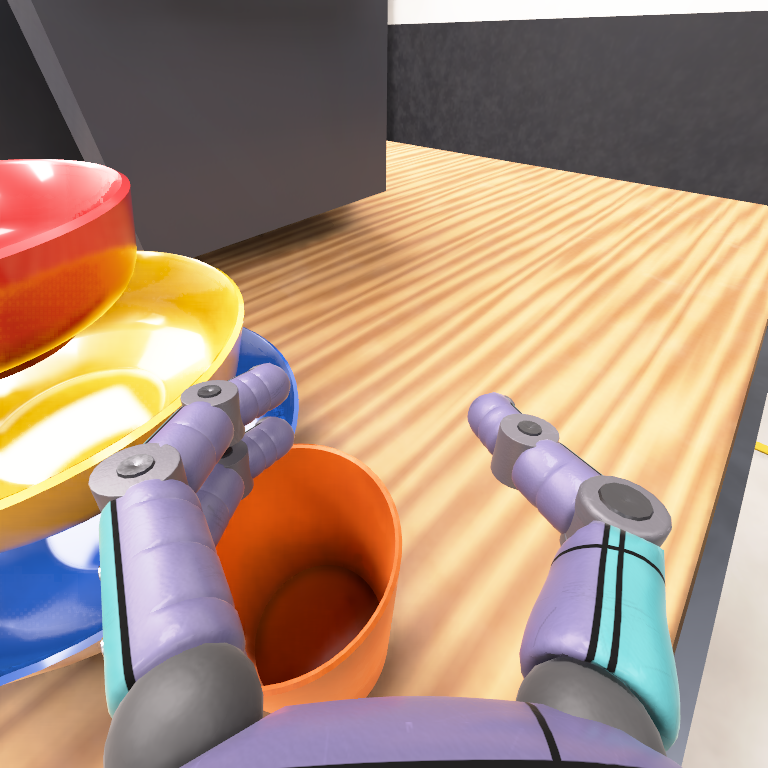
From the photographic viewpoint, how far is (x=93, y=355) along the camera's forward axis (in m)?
0.199

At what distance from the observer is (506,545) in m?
0.195

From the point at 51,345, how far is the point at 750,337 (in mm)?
470

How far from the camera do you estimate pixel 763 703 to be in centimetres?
79.4

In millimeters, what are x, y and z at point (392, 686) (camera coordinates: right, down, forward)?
(3, 124, 153)

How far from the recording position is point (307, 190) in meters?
0.398

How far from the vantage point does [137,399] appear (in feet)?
0.590

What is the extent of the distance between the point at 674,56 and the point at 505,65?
0.762 m

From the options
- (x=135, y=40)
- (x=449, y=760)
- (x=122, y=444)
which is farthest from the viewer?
(x=135, y=40)

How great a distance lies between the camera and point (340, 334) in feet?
1.100

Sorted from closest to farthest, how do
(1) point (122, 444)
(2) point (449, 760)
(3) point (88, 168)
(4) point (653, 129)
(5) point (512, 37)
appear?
(2) point (449, 760) < (1) point (122, 444) < (3) point (88, 168) < (4) point (653, 129) < (5) point (512, 37)

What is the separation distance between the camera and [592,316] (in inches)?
13.86

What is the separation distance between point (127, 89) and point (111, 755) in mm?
359

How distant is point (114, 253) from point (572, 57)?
241.8cm

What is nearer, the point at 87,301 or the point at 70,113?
the point at 87,301

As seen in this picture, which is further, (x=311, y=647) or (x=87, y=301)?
(x=311, y=647)

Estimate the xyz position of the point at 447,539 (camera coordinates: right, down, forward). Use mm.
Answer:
(34, 82, 198)

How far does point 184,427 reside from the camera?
0.064 metres

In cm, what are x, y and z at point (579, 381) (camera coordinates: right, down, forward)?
(15.0, -0.2, 28.6)

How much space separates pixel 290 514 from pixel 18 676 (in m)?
0.086

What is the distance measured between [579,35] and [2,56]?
227.2 centimetres

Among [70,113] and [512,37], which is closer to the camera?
[70,113]

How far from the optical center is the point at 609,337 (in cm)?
32.8
